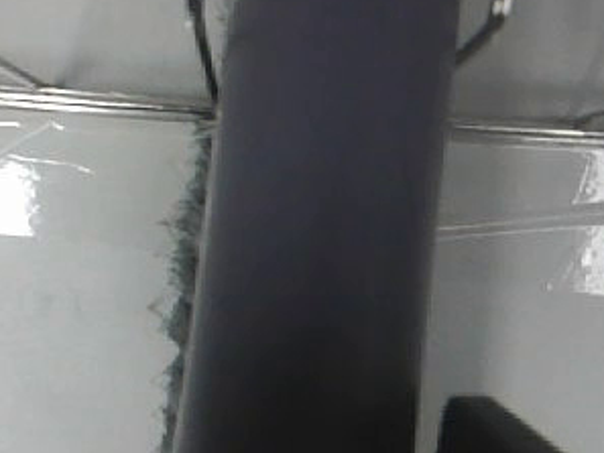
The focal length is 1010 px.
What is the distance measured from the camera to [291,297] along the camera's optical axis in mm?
111

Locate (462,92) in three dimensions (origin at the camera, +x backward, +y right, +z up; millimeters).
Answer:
(-212, 32, 27)

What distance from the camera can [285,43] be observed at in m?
0.113

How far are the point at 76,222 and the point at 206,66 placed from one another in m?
0.043

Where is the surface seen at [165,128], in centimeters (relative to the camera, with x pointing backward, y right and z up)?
(-21.3, -2.9, 2.1)

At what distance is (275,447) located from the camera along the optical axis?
0.110 meters

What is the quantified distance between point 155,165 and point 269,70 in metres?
0.103

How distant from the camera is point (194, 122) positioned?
0.214 m

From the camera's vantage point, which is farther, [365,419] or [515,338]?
[515,338]

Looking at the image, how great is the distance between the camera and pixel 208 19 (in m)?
0.213

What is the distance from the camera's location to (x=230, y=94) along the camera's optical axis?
0.385 ft

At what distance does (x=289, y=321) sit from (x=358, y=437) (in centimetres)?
1.4

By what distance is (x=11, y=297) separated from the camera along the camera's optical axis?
0.215 metres

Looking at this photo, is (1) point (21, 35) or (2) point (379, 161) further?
(1) point (21, 35)

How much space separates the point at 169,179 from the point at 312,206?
10.7 cm

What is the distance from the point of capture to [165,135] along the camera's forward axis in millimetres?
213

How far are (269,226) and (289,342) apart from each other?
1.3 cm

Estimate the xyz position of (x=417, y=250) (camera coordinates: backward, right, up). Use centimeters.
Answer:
(-11.5, 1.3, -0.3)

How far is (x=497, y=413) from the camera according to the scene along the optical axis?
119 millimetres

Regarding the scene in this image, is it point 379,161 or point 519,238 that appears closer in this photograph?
point 379,161

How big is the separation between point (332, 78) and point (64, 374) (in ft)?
0.417
